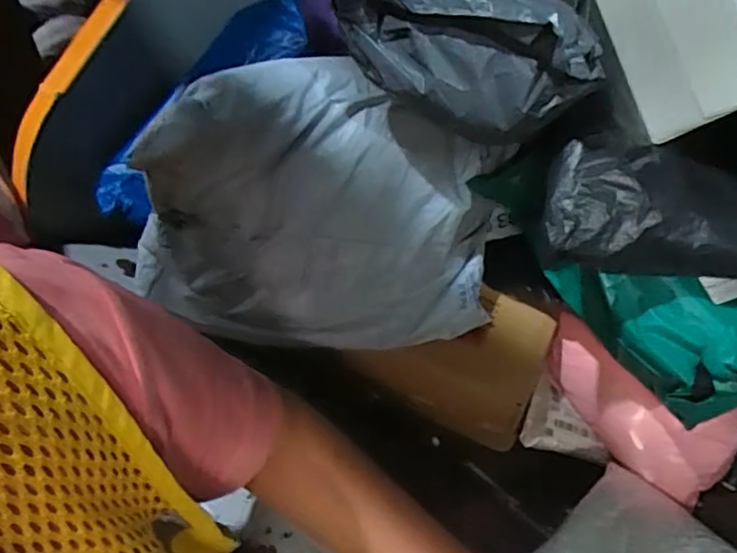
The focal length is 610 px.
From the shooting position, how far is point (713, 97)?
445 millimetres

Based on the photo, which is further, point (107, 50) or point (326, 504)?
point (107, 50)

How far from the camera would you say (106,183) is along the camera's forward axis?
26.66 inches

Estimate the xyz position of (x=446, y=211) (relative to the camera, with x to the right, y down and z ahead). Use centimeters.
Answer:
(7.3, -6.1, 56.9)

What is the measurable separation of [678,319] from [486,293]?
7.89 inches

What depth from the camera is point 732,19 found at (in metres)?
0.42

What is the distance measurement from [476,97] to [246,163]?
0.751 feet

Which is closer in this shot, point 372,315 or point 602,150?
point 602,150

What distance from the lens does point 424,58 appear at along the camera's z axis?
0.46m

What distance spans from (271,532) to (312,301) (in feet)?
0.71

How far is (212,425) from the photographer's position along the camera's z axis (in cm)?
31.7

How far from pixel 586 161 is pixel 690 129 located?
0.10 meters

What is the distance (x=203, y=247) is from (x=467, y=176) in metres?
0.27

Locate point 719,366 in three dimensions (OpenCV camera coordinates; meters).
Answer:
(0.288, 0.074, 0.502)

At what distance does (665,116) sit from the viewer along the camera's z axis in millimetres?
472

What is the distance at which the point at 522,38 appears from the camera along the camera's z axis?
1.389 feet

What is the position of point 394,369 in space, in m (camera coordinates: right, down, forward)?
(0.027, 0.097, 0.634)

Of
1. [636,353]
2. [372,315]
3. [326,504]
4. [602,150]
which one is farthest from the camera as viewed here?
[372,315]

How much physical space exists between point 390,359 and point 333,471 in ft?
0.73

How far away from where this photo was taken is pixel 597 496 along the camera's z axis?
556 millimetres

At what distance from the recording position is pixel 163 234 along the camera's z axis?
0.62m

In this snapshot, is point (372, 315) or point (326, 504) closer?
point (326, 504)

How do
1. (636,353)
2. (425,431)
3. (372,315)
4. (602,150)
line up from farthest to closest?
(425,431) → (372,315) → (636,353) → (602,150)
